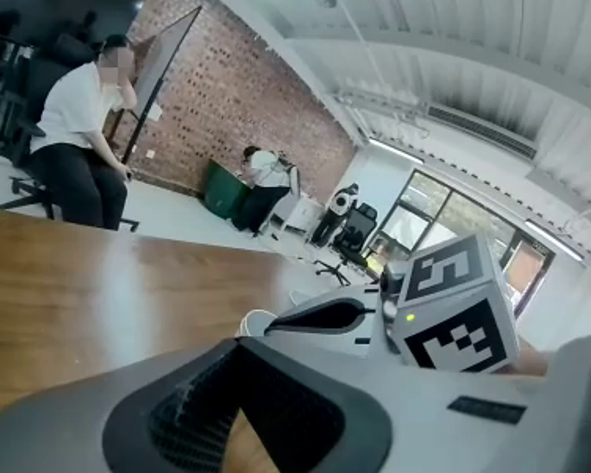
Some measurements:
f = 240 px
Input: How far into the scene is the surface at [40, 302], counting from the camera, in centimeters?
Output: 17.3 centimeters
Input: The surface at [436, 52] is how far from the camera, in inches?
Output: 70.5 inches
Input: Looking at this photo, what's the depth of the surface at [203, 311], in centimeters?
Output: 36.9 centimeters
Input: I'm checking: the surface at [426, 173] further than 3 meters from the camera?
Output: yes
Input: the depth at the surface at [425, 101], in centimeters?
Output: 307.4 centimeters
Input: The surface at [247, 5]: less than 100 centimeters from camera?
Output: no
